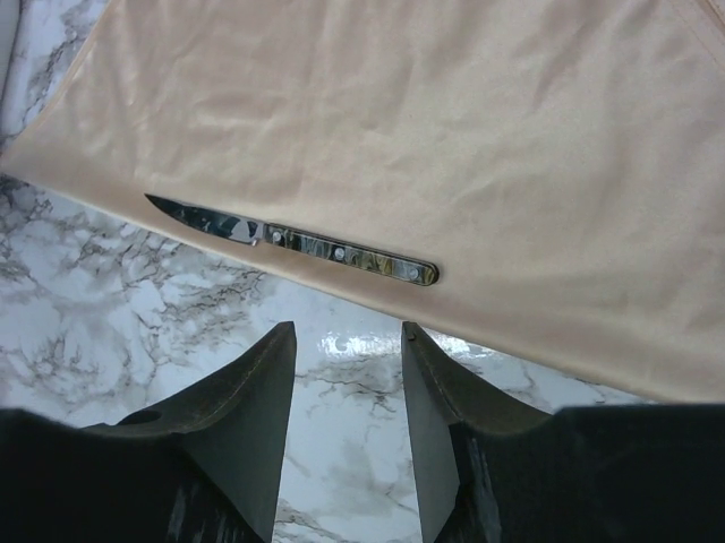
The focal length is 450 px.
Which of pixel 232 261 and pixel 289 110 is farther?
pixel 232 261

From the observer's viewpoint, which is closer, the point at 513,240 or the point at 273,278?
the point at 513,240

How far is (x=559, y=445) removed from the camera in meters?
0.037

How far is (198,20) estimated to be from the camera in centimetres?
28.5

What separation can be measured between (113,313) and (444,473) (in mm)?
396

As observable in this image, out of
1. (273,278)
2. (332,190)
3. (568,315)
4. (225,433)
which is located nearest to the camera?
(225,433)

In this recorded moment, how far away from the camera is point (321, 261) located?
0.273m

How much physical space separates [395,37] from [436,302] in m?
0.140

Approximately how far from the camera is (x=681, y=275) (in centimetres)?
18.8

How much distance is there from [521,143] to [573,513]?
0.199 metres

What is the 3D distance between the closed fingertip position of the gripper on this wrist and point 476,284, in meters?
0.104

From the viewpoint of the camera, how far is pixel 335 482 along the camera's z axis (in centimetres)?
30.2

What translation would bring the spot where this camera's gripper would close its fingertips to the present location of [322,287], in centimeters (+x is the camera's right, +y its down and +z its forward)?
(-2.1, -1.1, 12.8)

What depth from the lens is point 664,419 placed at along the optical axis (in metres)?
0.033

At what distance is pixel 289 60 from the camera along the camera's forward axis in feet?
0.852

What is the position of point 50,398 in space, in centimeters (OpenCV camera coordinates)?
(-34.0, 13.5, 47.4)

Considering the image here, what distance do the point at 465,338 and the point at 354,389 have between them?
0.083 metres

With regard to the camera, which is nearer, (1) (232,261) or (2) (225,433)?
(2) (225,433)

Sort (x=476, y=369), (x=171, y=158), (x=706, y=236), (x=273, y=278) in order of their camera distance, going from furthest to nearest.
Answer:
(x=171, y=158) > (x=273, y=278) > (x=476, y=369) > (x=706, y=236)

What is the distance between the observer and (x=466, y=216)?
227 mm

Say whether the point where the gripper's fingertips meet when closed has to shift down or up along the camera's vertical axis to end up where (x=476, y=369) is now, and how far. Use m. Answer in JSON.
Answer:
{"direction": "down", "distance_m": 0.032}

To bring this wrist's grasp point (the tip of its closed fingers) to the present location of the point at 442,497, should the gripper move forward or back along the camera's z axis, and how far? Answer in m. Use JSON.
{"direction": "back", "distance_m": 0.073}

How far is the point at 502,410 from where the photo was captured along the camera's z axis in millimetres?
75

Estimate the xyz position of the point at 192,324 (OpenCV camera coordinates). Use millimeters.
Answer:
(-134, 39, 342)

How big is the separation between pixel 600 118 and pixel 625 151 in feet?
0.058

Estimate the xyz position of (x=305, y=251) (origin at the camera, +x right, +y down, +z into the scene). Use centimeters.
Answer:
(-3.8, -1.4, 27.7)

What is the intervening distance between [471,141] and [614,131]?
0.204 feet
